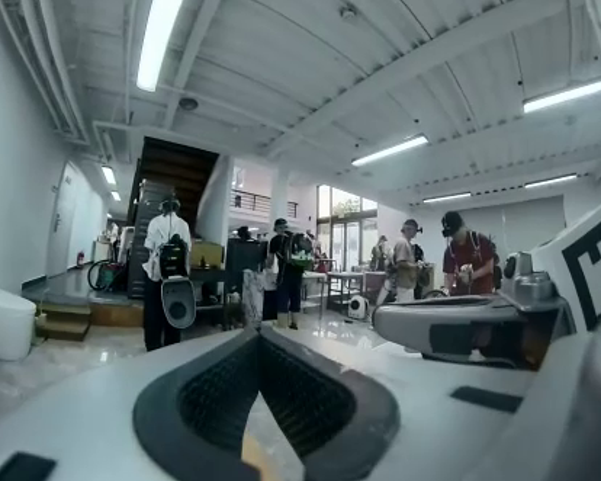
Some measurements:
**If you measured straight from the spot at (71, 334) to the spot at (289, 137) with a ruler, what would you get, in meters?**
3.53 m

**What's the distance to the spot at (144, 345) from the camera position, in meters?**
1.75 m

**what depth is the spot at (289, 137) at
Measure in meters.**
2.91 m

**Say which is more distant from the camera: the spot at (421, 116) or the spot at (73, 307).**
the spot at (421, 116)

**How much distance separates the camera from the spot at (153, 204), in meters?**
2.47 m

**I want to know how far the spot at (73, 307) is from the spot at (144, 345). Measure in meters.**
1.02 m

